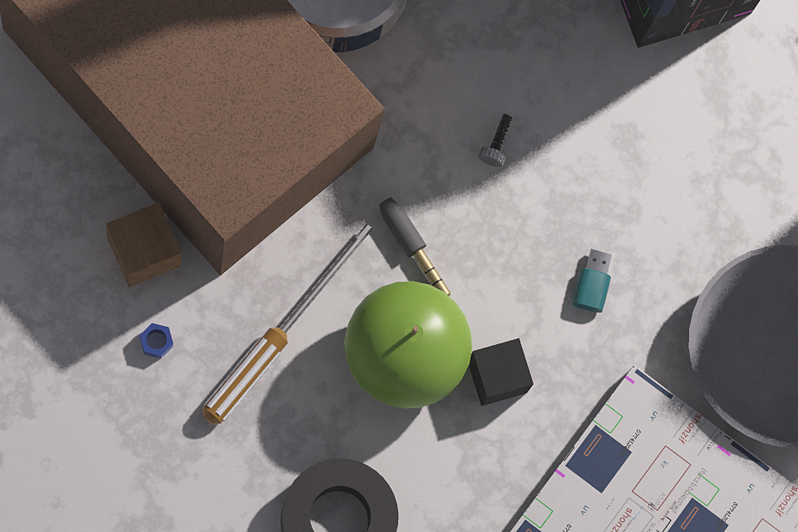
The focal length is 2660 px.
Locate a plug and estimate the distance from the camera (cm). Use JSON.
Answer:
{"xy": [593, 283], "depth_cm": 144.1}

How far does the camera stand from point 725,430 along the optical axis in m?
1.44

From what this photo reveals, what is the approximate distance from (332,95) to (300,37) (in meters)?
0.04

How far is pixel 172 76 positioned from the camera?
1378mm

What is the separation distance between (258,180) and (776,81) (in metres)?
0.31

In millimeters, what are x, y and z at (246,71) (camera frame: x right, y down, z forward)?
(-79, -101, 1382)

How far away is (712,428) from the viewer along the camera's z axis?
4.669ft

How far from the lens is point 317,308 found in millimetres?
1435

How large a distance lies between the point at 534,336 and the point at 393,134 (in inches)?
5.34

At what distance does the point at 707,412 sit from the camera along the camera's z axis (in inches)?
56.73

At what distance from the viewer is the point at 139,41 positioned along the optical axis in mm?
1380

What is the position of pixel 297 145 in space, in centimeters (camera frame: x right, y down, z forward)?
(-5.3, -6.2, 137.5)

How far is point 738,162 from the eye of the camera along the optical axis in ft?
4.84

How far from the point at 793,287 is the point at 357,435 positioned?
253 millimetres

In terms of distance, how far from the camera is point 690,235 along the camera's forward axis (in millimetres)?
1463
